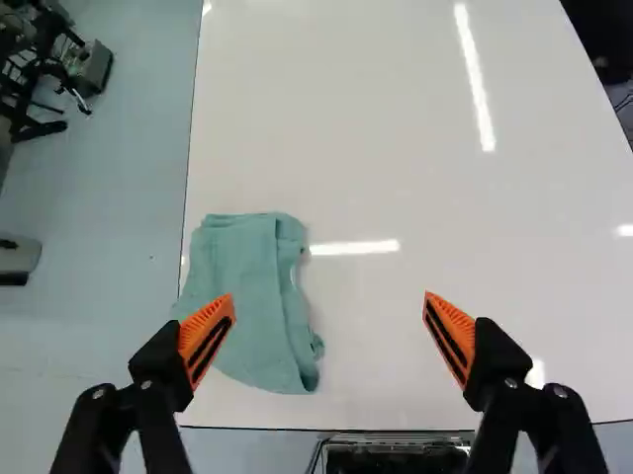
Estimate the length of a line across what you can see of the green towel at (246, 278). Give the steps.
True size ≈ 20.0 cm
Endpoints: (245, 215), (248, 384)
Size in the image = √((248 - 245)² + (384 - 215)²) = 169 px
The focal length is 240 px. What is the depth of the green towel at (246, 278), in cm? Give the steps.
Distance = focal length · true size / size in the image = 240 · 20.0 / 169 = 28.4 cm
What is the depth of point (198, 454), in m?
0.999
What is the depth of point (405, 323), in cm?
25.4
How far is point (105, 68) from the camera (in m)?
1.650
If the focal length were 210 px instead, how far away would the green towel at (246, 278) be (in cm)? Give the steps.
Distance = focal length · true size / size in the image = 210 · 20.0 / 169 = 24.9 cm
